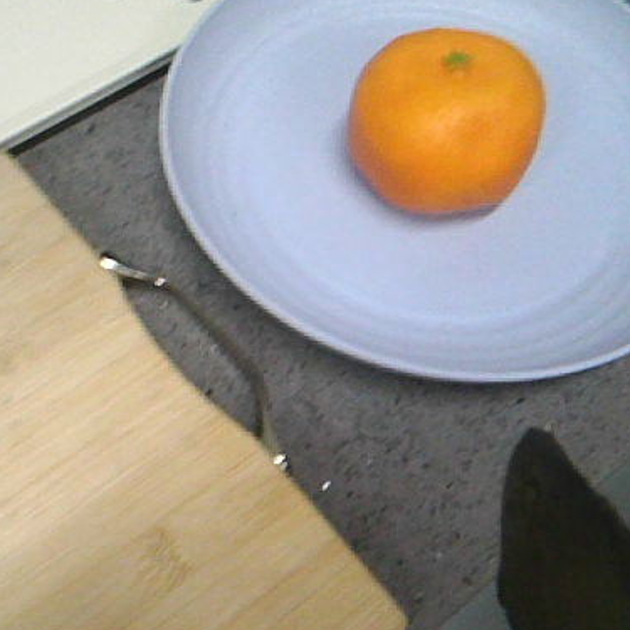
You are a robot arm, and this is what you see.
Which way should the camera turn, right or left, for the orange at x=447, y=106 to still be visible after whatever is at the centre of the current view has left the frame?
right
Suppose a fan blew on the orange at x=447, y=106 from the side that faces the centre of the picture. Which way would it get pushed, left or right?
right
